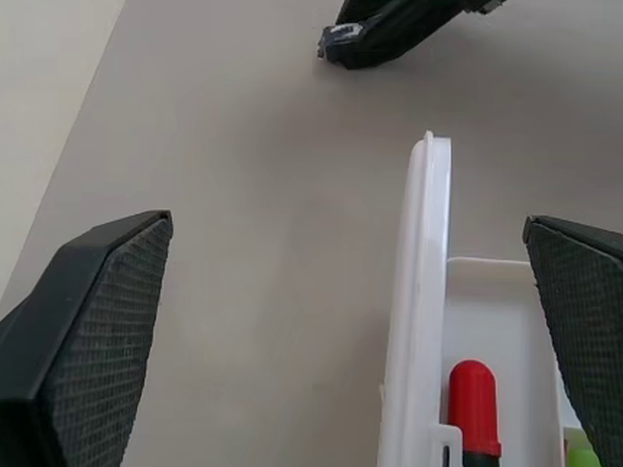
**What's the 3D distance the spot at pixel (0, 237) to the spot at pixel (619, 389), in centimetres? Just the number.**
30.2

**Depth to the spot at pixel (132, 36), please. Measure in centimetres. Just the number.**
35.7

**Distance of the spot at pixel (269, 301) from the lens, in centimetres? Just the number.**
25.0

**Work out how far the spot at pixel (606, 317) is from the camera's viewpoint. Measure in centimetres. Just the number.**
7.6

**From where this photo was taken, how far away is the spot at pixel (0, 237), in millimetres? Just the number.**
298

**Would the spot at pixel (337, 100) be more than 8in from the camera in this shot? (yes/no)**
yes

